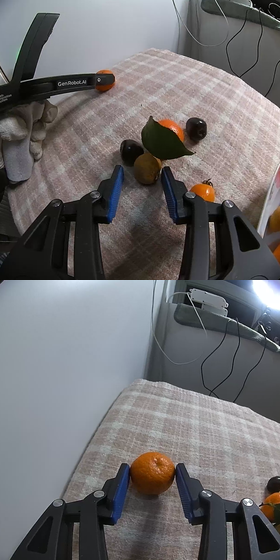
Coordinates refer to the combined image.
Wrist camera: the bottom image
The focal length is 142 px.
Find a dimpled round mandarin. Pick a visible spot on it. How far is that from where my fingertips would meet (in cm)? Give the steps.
Where the fingertips would meet: pixel (152, 467), depth ≈ 13.1 cm
Dimpled round mandarin: pixel (152, 472), depth ≈ 10.7 cm
Ahead = object depth - fingertip depth = 10.7 - 13.1 = -2.4 cm
Right of the fingertips ≈ 0.0 cm
Down from the fingertips ≈ -0.2 cm
Total distance = sqrt(ahead^2 + right^2 + down^2) = sqrt((-2.4)^2 + 0.0^2 + (-0.2)^2) = 2.4 cm
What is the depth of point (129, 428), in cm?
17.6
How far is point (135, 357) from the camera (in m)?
0.285
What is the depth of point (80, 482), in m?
0.120
